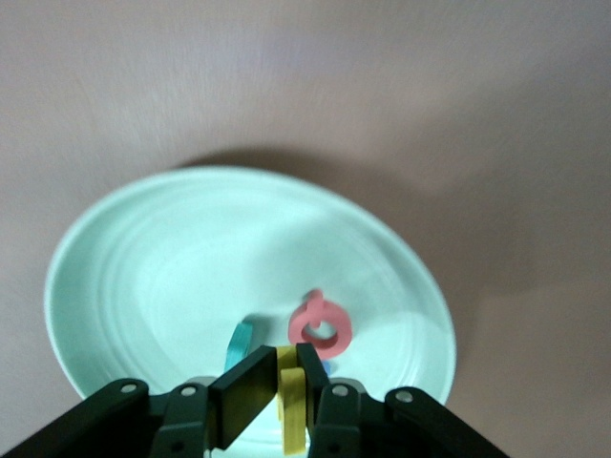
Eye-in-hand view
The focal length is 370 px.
(1) how far away is the pale mint green round plate at (143, 278) from the camera in this shot
Solution: approx. 19.1 centimeters
(2) Say which is more distant from the camera: the spot at pixel (558, 47) or the teal letter at (237, 344).
Solution: the teal letter at (237, 344)
(3) From where this photo was taken, how far away is the spot at pixel (565, 174)?
Solution: approx. 15.2 centimeters
(4) quick check: the spot at pixel (29, 331) or the spot at pixel (272, 188) closer to cam?
Solution: the spot at pixel (272, 188)
(5) I'd like to know the distance between the spot at pixel (168, 438) and the teal letter at (237, 344).
Solution: approx. 9.5 centimeters
(6) What distance is the spot at pixel (168, 438) from the camera at?
Solution: approx. 8.8 centimeters
(7) Range to the spot at pixel (177, 52)?
Solution: approx. 14.6 centimeters
